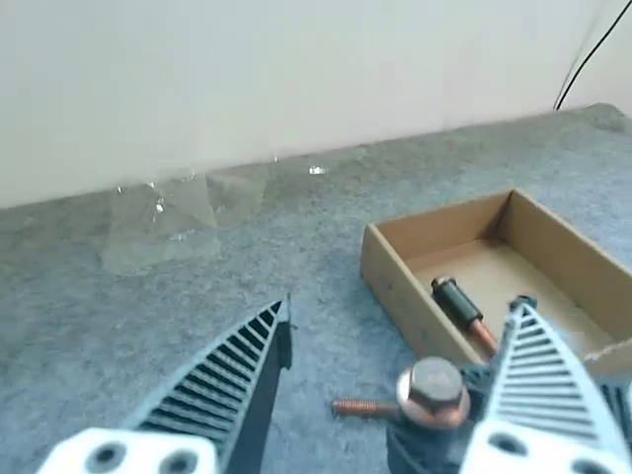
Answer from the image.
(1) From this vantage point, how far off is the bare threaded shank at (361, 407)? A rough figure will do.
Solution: around 28 cm
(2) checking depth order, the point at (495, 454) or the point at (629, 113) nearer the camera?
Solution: the point at (495, 454)
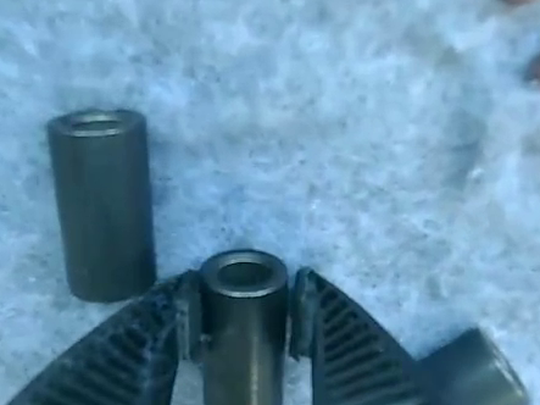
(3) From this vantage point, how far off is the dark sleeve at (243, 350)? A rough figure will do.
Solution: around 11 cm
